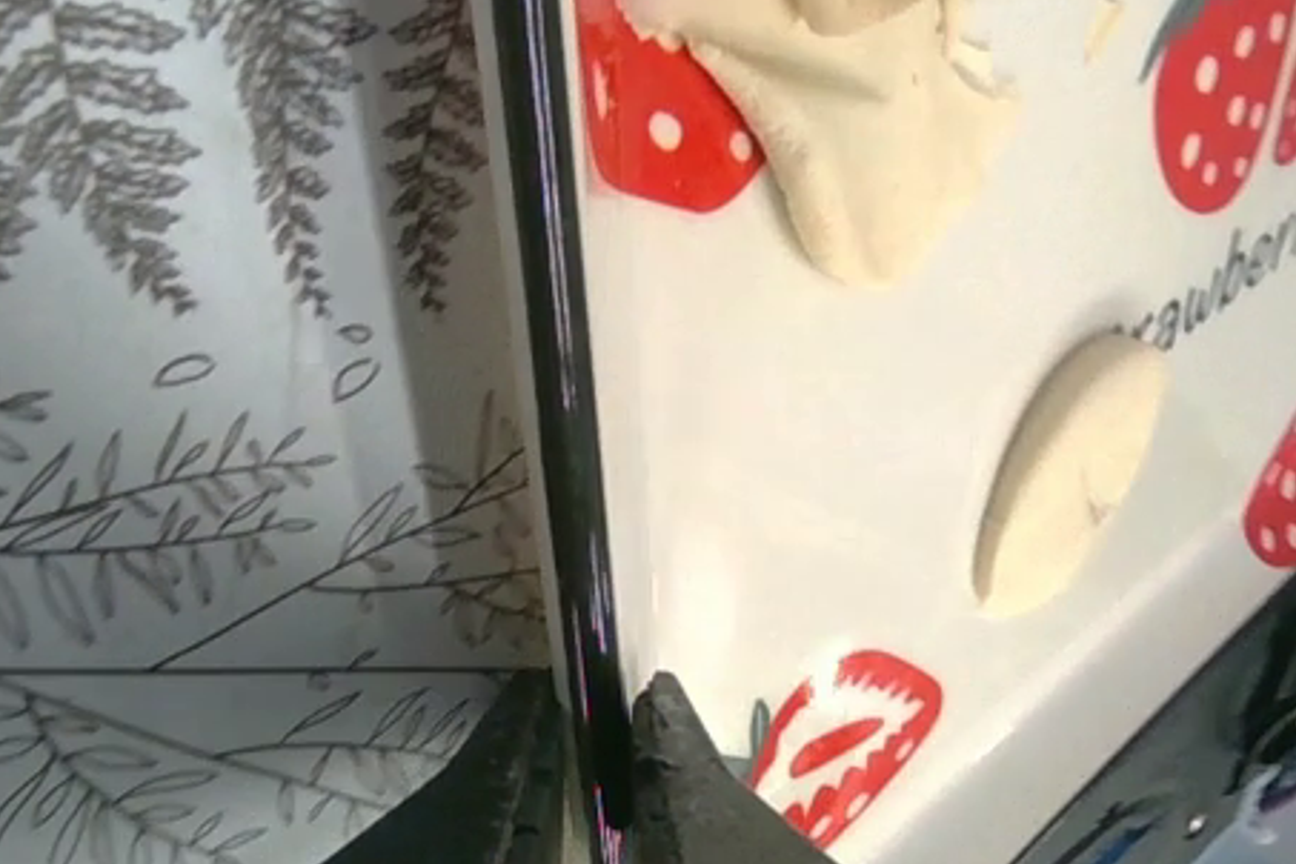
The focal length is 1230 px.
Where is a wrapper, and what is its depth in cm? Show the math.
Position in the image: (1065, 464)
Endpoints: (993, 617), (1134, 336)
Size in the image = sqrt((1134 - 993)^2 + (617 - 336)^2) = 314 px
True size ≈ 5.5 cm
Distance = focal length * true size / size in the image = 1230 * 5.5 / 314 = 21.5 cm
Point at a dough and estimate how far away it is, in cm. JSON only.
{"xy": [836, 55], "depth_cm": 13.0}
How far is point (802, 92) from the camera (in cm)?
13.1
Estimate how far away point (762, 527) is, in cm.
16.4
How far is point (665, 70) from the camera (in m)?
0.12
